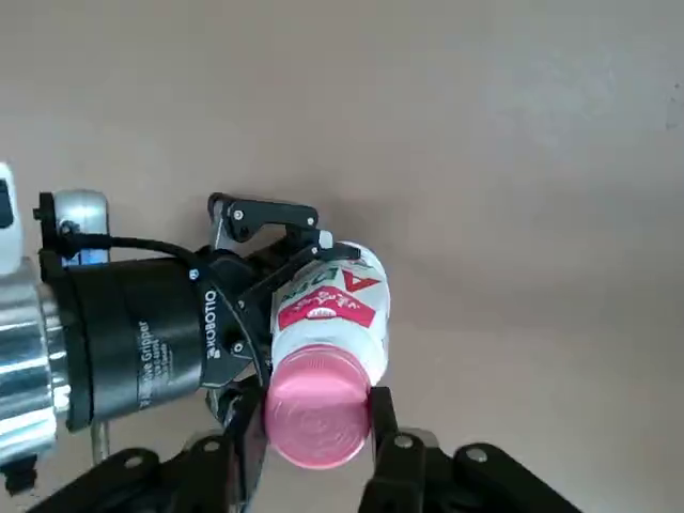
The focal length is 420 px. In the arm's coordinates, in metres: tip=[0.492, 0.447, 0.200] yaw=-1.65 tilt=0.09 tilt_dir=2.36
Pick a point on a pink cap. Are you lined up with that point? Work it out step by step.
Pink cap: pixel (317, 420)
Going straight down, the gripper lands at: (320, 403)
Error right in the image ≈ 0.000 m
Error up in the image ≈ -0.002 m
Image right, in the arm's axes = (cos(yaw), sin(yaw)) = (cos(-1.65), sin(-1.65)) = (-0.079, -0.997)
Image up, in the arm's axes = (-sin(yaw), cos(yaw)) = (0.997, -0.079)
Move = error right × image right + error up × image up = 0.000 × (-0.079, -0.997) + (-0.002) × (0.997, -0.079) = (-0.002, 0.000) m
New position = tip + move = (0.492, 0.447) + (-0.002, 0.000) = (0.490, 0.447) m
Distance to move = √((-0.002)² + 0.000²) = 0.002 m
Lined up (within 0.02 m)? 0.002 < 0.02, so yes
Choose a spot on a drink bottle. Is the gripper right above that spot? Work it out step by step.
Drink bottle: pixel (332, 300)
Going straight down, the gripper lands at: (320, 403)
Error right in the image ≈ 0.001 m
Error up in the image ≈ 0.026 m
Image right, in the arm's axes = (cos(yaw), sin(yaw)) = (cos(-1.65), sin(-1.65)) = (-0.079, -0.997)
Image up, in the arm's axes = (-sin(yaw), cos(yaw)) = (0.997, -0.079)
Move = error right × image right + error up × image up = 0.001 × (-0.079, -0.997) + 0.026 × (0.997, -0.079) = (0.026, -0.003) m
New position = tip + move = (0.492, 0.447) + (0.026, -0.003) = (0.518, 0.444) m
Distance to move = √(0.026² + (-0.003)²) = 0.026 m
Lined up (within 0.02 m)? 0.026 ≥ 0.02, so no
